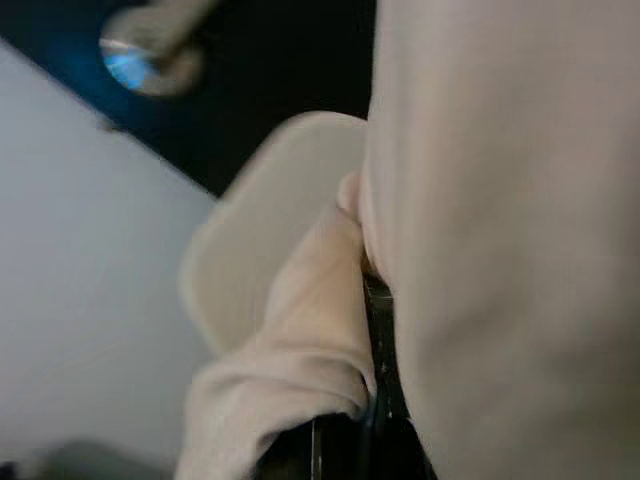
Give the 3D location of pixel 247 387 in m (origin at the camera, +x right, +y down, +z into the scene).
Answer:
(-0.013, 0.026, 0.070)

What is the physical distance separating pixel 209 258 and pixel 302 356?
1.000 ft

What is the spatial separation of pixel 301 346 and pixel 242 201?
0.957 feet

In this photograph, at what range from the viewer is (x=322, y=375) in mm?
64

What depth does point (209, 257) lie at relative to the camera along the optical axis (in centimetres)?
35.6

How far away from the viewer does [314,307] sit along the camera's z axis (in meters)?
0.073

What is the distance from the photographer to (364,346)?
2.62 inches

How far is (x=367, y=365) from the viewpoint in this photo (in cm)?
6.5

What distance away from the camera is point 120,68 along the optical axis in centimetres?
31.9

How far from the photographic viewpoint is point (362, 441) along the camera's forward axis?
0.205 feet

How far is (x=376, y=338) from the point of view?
2.84 inches

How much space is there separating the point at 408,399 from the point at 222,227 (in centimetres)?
30.6

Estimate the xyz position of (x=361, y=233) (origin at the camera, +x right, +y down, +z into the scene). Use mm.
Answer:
(9, -1, 95)

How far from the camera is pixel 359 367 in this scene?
2.55 inches

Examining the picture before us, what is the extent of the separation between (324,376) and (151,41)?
32.7 cm

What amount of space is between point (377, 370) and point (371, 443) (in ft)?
0.037

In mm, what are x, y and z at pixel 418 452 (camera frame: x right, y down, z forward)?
(15, 33, 63)
